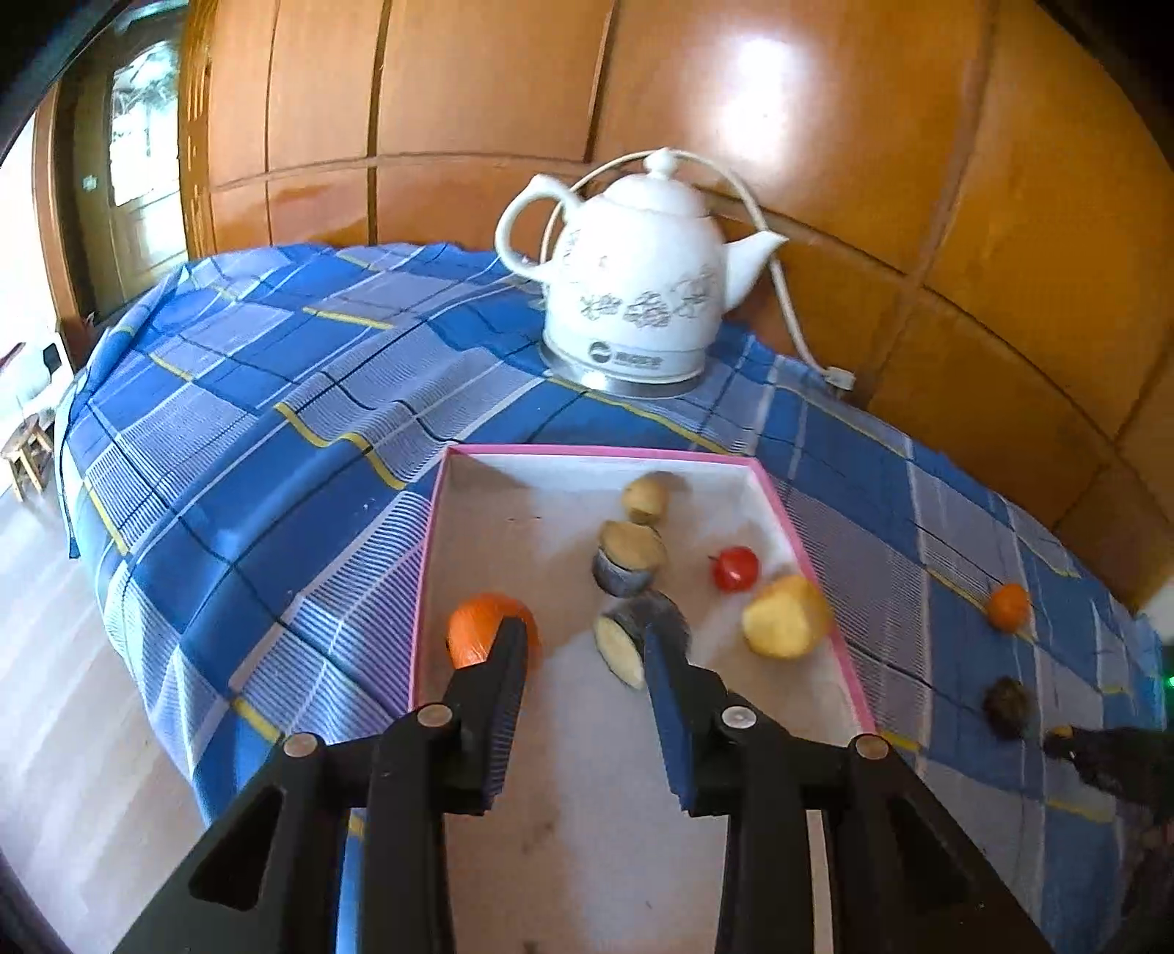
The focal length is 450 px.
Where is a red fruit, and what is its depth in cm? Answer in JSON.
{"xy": [736, 567], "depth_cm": 22.0}
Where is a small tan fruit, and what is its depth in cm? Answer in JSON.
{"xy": [645, 496], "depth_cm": 24.6}
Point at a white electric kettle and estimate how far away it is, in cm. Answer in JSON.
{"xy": [634, 293], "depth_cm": 29.7}
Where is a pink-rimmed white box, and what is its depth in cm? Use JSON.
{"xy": [513, 450], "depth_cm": 24.7}
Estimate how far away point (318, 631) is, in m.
0.179
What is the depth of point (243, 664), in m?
0.161
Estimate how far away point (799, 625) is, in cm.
17.9
